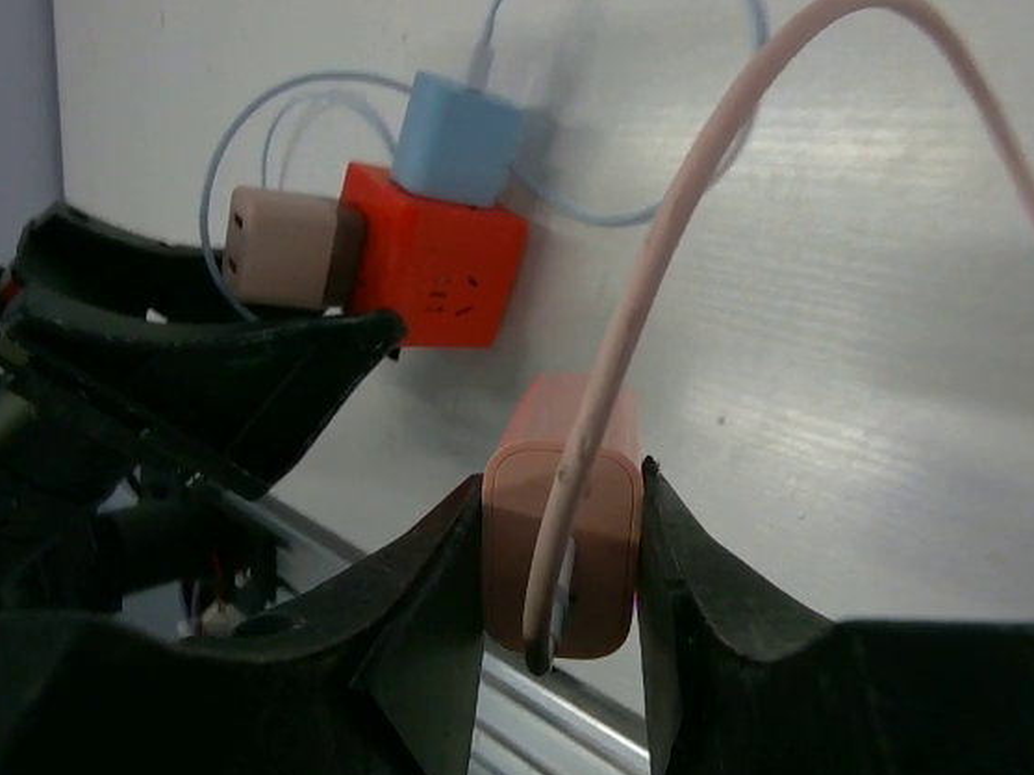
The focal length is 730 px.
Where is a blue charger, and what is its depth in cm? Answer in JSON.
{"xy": [460, 130], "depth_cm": 28.1}
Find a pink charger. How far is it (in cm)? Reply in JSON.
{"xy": [519, 473], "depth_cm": 12.2}
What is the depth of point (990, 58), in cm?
20.3
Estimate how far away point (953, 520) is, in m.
0.224
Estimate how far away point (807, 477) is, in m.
0.252
